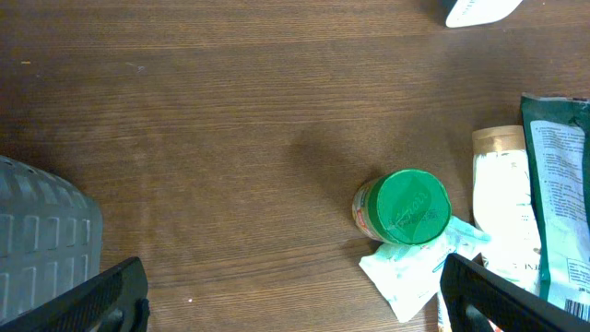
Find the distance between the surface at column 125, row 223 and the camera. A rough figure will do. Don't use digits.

thirty-two centimetres

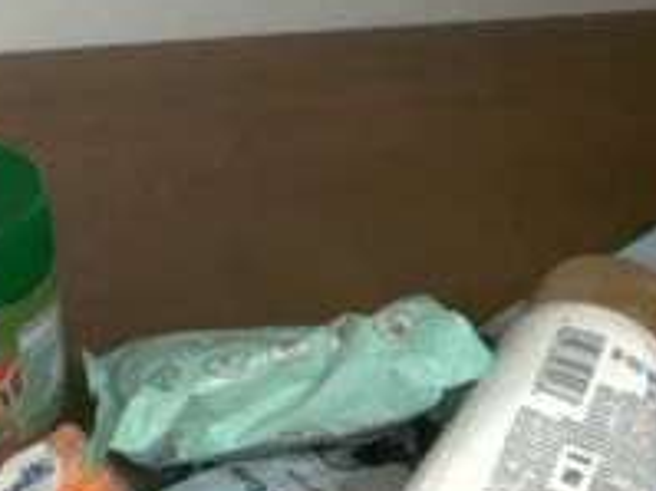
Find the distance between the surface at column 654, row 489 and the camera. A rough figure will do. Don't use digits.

twenty-nine centimetres

